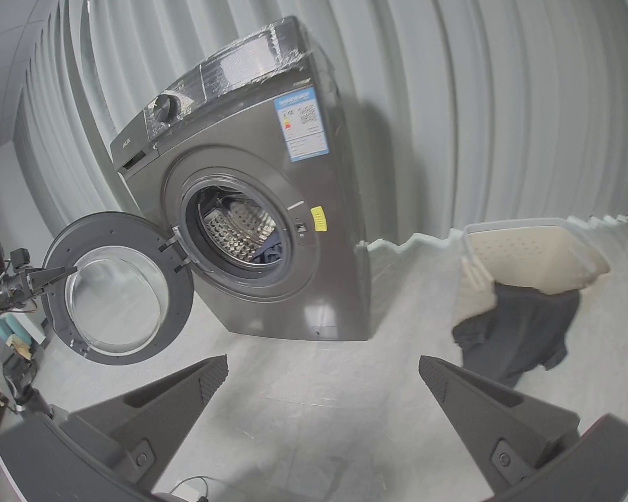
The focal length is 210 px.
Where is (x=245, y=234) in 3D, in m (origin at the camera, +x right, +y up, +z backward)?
(-0.287, 0.071, -0.843)

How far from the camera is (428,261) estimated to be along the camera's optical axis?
2.920 ft

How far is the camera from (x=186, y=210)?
481 millimetres

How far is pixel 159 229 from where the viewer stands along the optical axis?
49.7 centimetres

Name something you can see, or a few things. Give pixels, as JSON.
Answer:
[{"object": "black garment", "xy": [517, 331]}, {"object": "basket", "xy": [530, 256]}]

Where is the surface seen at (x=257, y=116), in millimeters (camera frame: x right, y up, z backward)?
(-97, 229, -308)

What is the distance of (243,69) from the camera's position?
25.7 cm

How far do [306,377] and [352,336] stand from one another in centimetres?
20.5

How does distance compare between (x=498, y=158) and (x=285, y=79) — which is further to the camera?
(x=498, y=158)

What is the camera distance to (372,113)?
72.7 cm

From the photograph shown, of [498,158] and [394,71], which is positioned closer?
[394,71]

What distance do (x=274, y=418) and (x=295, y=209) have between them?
0.608 m

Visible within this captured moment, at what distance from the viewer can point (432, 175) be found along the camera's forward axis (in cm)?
82.3

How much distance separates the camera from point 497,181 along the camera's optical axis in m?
0.752

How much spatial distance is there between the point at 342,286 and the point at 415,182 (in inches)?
27.40

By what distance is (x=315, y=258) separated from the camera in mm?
476

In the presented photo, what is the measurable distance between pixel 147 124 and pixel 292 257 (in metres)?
0.462

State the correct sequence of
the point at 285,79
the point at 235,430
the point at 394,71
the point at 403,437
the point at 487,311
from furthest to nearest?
the point at 394,71, the point at 235,430, the point at 403,437, the point at 487,311, the point at 285,79
